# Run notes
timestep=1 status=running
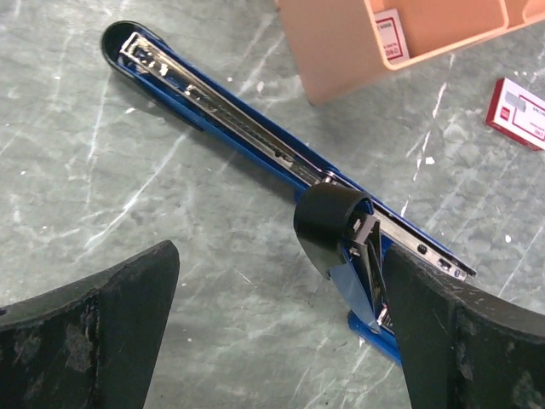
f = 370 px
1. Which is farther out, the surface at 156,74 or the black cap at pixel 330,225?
The surface at 156,74.
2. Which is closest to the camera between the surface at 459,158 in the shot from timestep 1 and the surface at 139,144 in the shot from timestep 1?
The surface at 139,144 in the shot from timestep 1.
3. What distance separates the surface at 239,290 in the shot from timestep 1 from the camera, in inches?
9.5 inches.
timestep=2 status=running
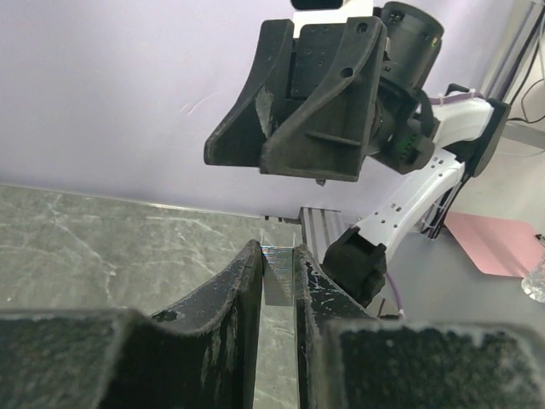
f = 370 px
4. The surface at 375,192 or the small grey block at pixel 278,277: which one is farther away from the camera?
The surface at 375,192.
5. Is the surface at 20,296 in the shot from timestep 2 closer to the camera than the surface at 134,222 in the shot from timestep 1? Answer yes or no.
No.
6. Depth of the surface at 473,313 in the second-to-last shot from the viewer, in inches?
3.0 inches.
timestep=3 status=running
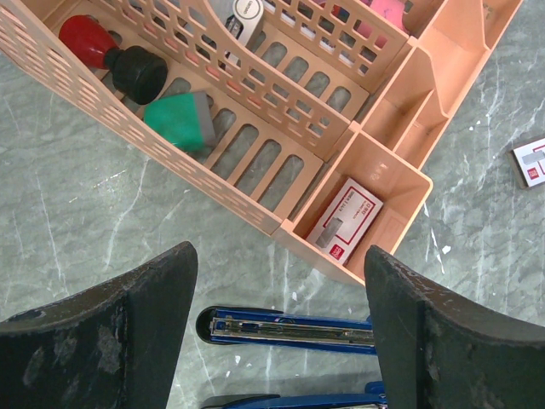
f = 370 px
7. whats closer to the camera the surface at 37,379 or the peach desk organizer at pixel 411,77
The surface at 37,379.
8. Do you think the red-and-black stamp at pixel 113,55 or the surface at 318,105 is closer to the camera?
The surface at 318,105.
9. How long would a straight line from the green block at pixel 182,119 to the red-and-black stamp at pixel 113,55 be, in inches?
2.7 inches.
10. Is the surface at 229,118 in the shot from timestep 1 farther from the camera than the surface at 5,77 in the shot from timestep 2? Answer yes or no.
No.
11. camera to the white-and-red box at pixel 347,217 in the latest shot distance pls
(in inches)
12.0 inches.
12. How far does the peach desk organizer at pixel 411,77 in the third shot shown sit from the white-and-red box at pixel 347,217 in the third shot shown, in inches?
4.8 inches.
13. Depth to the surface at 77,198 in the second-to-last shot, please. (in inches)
29.2 inches.
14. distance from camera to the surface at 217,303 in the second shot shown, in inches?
3.3 inches.
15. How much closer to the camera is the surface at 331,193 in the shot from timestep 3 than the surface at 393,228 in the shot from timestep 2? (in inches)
7.7 inches.
